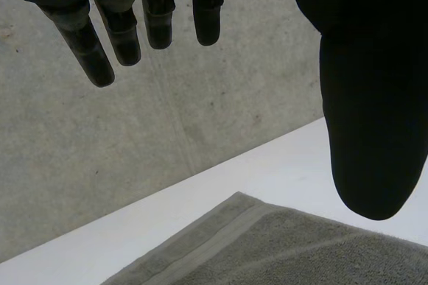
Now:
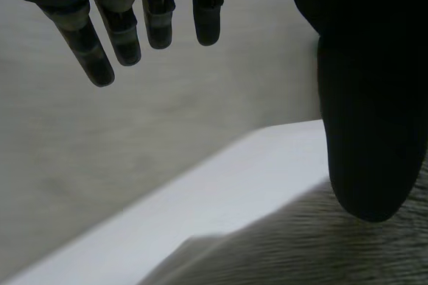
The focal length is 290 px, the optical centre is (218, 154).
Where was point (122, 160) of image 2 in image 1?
[222, 119]
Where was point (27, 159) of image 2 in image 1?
[158, 113]
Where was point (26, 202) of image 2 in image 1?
[156, 143]
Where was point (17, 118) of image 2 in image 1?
[154, 83]
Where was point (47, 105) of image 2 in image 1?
[173, 74]
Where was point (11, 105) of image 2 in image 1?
[151, 74]
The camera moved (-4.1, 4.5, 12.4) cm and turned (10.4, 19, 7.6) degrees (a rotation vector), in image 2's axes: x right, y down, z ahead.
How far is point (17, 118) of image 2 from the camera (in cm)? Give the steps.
Match in image 1: (154, 83)
Lens distortion: small
Corrected for the turn = (154, 83) rotated by (-10.4, -19, -7.6) degrees = (37, 148)
Parallax in y = 148 - 118 = 30 px
Pixels from centre = 148 - 154 = -6 px
Depth = (focal length × move down - pixels from centre × move ahead) / parallax = (290 × 4.5 - (-6) × 12.4) / 30 = (1305 - (-74.4)) / 30 = 1379.4 / 30 = 46.0 cm
